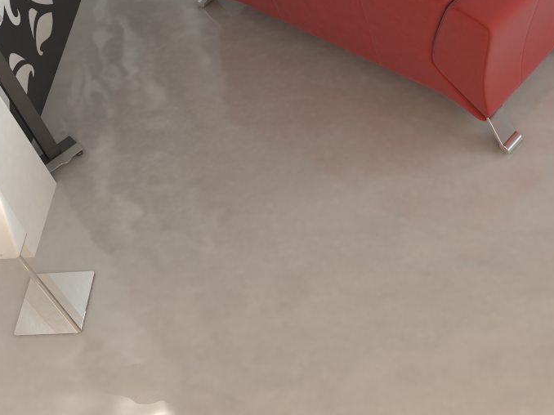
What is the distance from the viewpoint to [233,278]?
284cm

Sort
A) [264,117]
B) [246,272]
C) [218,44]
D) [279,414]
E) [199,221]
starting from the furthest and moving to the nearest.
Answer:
1. [218,44]
2. [264,117]
3. [199,221]
4. [246,272]
5. [279,414]

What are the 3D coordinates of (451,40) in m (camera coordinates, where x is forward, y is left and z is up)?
(2.64, -0.64, 0.61)

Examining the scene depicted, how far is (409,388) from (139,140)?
1.71 metres

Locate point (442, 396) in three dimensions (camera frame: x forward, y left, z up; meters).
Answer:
(2.41, -0.55, -0.63)

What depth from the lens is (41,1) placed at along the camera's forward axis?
12.1 ft

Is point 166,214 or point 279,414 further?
point 166,214

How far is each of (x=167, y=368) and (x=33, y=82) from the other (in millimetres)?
1706

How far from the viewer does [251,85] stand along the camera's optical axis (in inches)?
137

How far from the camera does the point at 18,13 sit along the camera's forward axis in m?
3.46

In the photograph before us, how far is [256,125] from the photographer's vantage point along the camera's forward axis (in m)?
3.32

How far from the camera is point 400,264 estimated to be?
2.74 meters

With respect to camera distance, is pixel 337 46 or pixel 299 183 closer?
pixel 299 183

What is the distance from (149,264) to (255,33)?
143cm

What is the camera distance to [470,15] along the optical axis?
8.04ft

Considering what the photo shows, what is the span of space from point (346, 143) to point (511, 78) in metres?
0.73

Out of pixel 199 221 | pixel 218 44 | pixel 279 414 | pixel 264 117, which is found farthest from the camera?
pixel 218 44

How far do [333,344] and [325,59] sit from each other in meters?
1.52

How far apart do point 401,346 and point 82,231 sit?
145 cm

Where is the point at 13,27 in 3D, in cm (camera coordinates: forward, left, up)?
(340, 124, 85)

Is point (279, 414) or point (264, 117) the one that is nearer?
point (279, 414)

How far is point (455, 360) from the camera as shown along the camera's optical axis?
2478 millimetres

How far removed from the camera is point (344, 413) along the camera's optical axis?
7.98 feet
